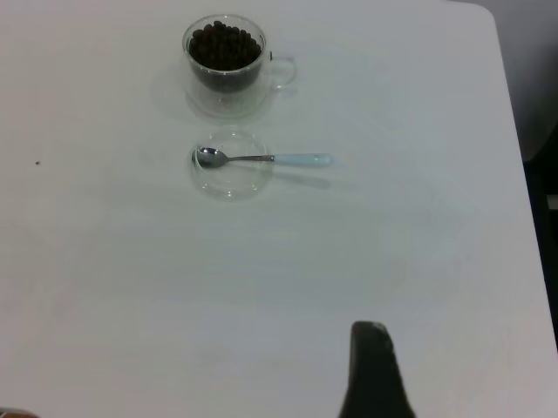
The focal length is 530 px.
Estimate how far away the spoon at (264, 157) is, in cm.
56.0
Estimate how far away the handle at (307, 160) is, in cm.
56.7
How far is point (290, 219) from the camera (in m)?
0.529
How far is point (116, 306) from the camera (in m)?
0.476
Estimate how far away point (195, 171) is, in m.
0.551
